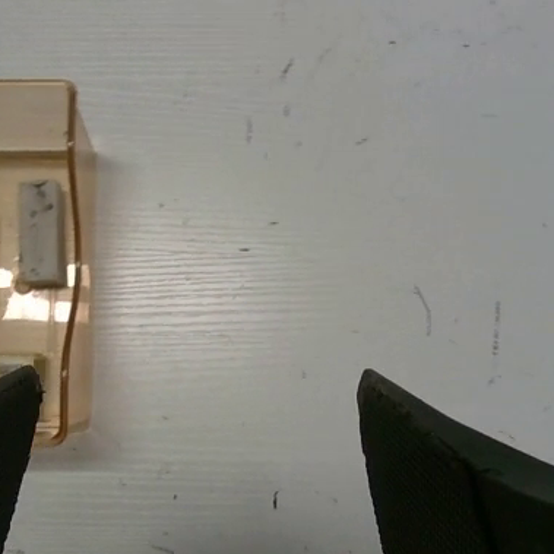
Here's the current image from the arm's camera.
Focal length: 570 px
grip width for the grey eraser: 2.3 cm.
the grey eraser length estimate: 5.7 cm.
